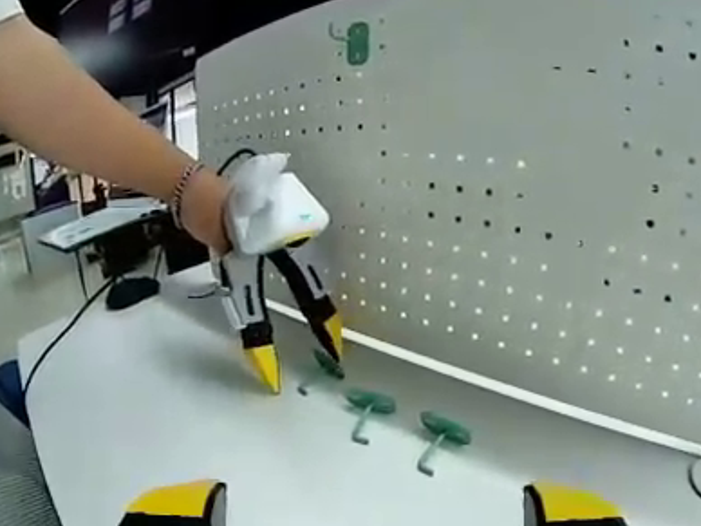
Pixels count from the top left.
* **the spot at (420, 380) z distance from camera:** 13.8 in
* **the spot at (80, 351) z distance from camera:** 16.3 in
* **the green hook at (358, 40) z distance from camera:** 12.7 in
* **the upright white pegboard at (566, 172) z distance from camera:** 9.5 in
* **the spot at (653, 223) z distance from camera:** 8.1 in
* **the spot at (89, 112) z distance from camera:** 9.7 in
